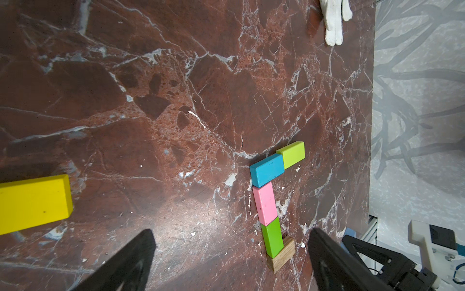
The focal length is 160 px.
Gripper-frame vertical error to the tan block at x=276, y=262, in mm? 205 mm down
how much to move the arm left or right and up or down so it lines up with the white glove at x=333, y=13
(in mm) 208 mm right; 162 mm up
Quick one: is the light blue block at x=265, y=170 leftward of the tool tip? (yes/no) no
Does the TCP fall short of the tan block at x=276, y=262 after 230 mm along its heading? (yes/no) no
For this image, determine the depth of the pink block at x=264, y=195. (in mm) 248 mm
